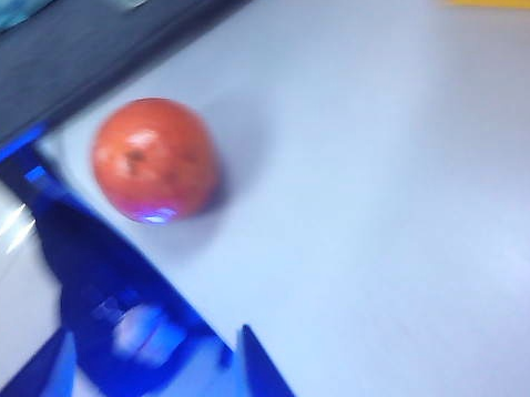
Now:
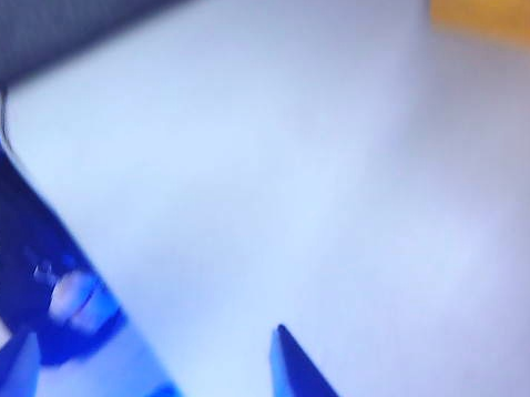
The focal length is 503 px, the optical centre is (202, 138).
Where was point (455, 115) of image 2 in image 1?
[480, 87]
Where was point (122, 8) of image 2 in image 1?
[156, 36]
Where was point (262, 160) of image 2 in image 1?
[302, 154]
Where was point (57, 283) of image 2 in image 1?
[119, 319]
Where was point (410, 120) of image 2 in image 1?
[438, 97]
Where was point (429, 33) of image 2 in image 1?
[446, 15]
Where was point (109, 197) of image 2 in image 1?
hidden
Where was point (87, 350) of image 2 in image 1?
[158, 387]
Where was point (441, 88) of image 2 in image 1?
[464, 63]
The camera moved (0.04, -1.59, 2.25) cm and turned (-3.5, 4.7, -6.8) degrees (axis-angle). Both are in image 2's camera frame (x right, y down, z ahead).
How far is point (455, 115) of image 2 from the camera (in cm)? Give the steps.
Same point in image 1: (480, 87)
Lens distortion: small
Corrected for the turn = (480, 87) rotated by (3.5, -4.7, 6.8) degrees = (436, 88)
Disparity in y = 88 - 115 = -27 px
Pixels from centre = 88 - 138 = -50 px
Depth = (focal length × move down - pixels from centre × move ahead) / disparity = (503 × (-1.59) - (-50) × 2.25) / (-27) = (-799.77 - (-112.5)) / (-27) = -687.27 / (-27) = 25.5 cm
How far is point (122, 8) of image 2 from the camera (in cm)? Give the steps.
Same point in image 1: (156, 36)
Lens distortion: small
Corrected for the turn = (156, 36) rotated by (3.5, -4.7, 6.8) degrees = (128, -5)
Disparity in y = -5 - 8 = -13 px
Pixels from centre = -5 - 138 = -143 px
Depth = (focal length × move down - pixels from centre × move ahead) / disparity = (503 × (-1.59) - (-143) × 2.25) / (-13) = (-799.77 - (-321.75)) / (-13) = -478.02 / (-13) = 36.8 cm
